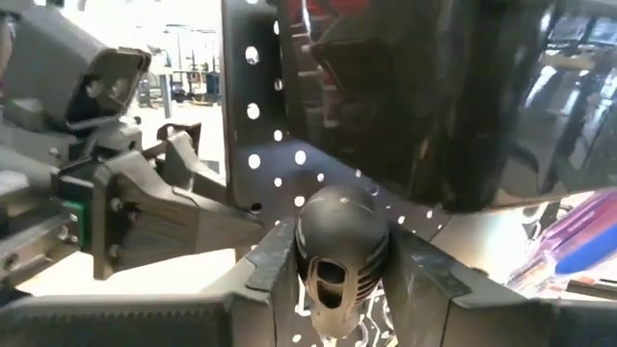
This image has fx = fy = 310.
Between point (82, 182) and point (311, 187), the one that lies farther from the camera is point (311, 187).
From where the picture was taken, point (155, 212) is about 15.6 cm away.
Comparing point (433, 306) and point (55, 223), the more distant object is point (55, 223).
From the lens, point (256, 41) is about 15.8 cm away.
Going straight from point (281, 293) to point (55, 223) covers 12.7 cm.
The camera depth at point (281, 293) is 6.6 cm.
As the crow flies, point (311, 187) to point (433, 306) is 13.7 cm.
